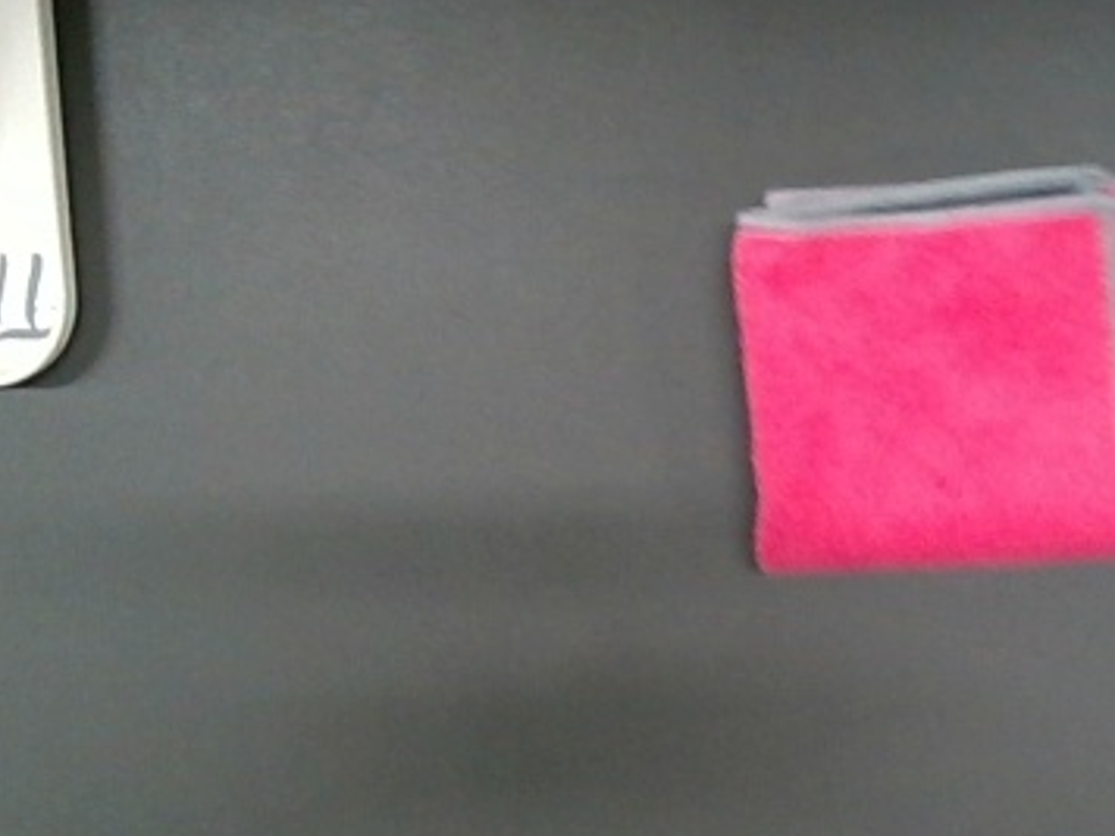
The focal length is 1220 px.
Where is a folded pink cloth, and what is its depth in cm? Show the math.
Position in the image: (944, 386)
Endpoints: (932, 183), (962, 567)
Span in the image = sqrt((962 - 932)**2 + (567 - 183)**2) = 385 px
Actual span ~ 12.1 cm
Depth = focal length * actual span / span in the image = 1220 * 12.1 / 385 = 38.3 cm
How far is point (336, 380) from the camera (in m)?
0.424
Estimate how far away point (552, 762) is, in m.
0.436
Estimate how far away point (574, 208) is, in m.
0.401
